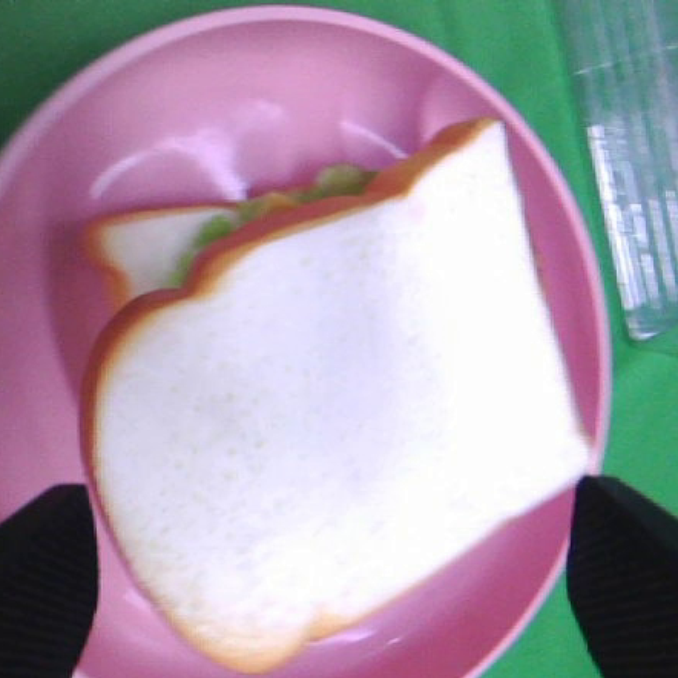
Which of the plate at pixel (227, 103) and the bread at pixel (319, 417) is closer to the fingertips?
The bread.

